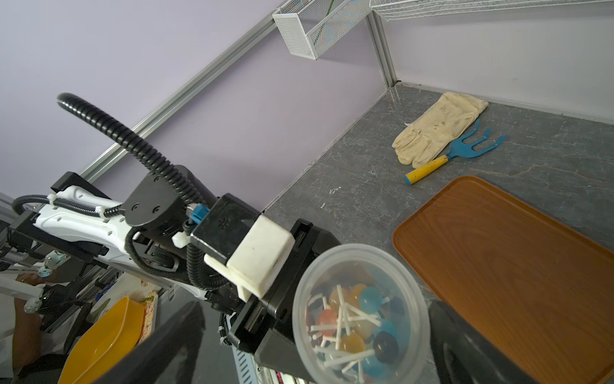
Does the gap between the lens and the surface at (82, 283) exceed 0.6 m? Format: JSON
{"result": true}
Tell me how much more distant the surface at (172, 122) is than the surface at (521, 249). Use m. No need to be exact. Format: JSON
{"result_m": 0.23}
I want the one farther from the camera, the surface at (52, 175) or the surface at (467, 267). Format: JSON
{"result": "surface at (52, 175)"}
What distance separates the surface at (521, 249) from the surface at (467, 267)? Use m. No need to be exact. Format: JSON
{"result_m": 0.08}
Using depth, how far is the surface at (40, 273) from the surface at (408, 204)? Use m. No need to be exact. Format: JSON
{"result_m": 1.34}
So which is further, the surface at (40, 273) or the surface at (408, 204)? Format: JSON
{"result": "surface at (40, 273)"}
